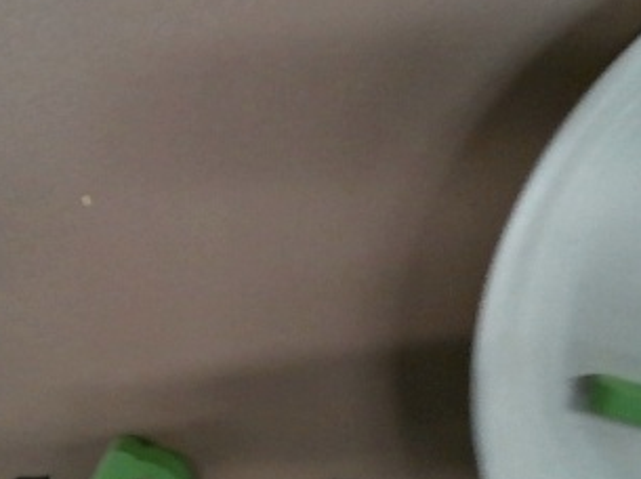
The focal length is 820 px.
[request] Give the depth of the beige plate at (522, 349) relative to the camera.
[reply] 195 millimeters
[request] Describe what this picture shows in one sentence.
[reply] A slightly blurry view of a brownish surface with part of a round white dish on the right holding a green object, and another green object at the bottom edge.
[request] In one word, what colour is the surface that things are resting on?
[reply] Brown
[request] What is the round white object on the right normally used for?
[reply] It looks like a plate or shallow dish, which is normally used for holding or serving food.
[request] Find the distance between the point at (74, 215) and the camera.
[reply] 189 millimeters
